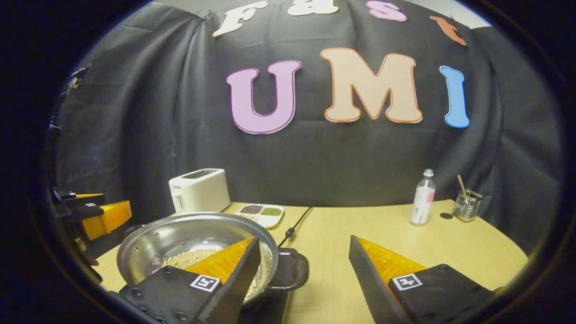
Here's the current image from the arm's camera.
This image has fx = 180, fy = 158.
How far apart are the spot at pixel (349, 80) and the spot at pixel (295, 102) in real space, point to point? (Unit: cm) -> Straight line: 20.8 cm.
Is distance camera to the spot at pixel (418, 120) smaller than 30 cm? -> Nope
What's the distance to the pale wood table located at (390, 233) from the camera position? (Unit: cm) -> It's about 39.4 cm away.
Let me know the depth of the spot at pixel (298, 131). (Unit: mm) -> Maybe 585 mm.
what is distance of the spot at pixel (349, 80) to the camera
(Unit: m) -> It's about 0.496 m away.
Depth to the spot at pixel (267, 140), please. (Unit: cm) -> Maybe 61.8 cm.
